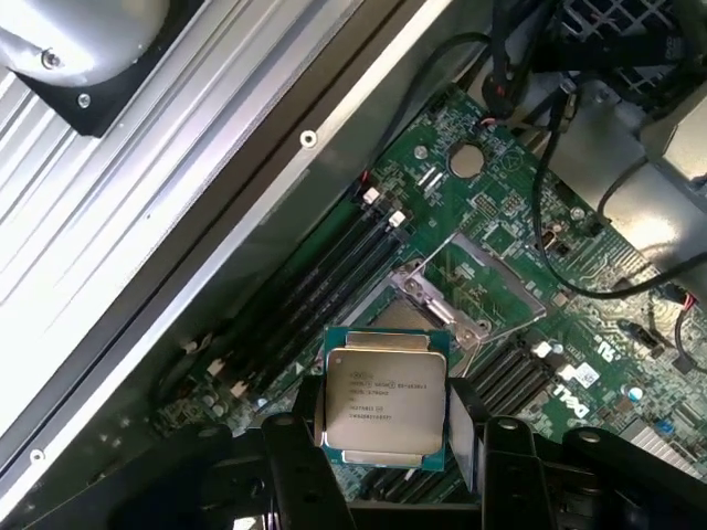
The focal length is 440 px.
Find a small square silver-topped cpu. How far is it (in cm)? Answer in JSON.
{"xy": [387, 394], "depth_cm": 13.6}
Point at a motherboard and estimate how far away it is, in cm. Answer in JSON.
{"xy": [450, 165], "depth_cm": 26.1}
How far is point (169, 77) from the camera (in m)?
0.303
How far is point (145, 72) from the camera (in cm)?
30.1
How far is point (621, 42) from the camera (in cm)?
21.9
